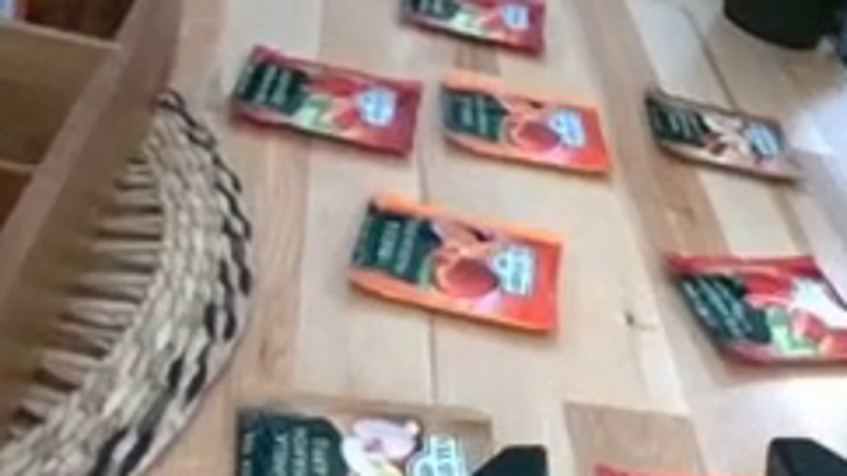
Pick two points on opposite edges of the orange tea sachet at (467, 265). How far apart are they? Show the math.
True size ≈ 7.3 cm
Edge pixels: (359, 239), (553, 286)
Size in pixels = √((553 - 359)² + (286 - 239)²) = 200 px
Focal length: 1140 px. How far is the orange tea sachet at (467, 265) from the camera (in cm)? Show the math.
Distance from the camera = focal length × true size / size in pixels = 1140 × 7.3 / 200 = 41.6 cm
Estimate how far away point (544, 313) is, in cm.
40.9
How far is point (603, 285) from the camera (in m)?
0.435
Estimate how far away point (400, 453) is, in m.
0.332
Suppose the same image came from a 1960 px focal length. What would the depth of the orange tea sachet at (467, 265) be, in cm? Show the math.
Distance from the camera = focal length × true size / size in pixels = 1960 × 7.3 / 200 = 71.5 cm
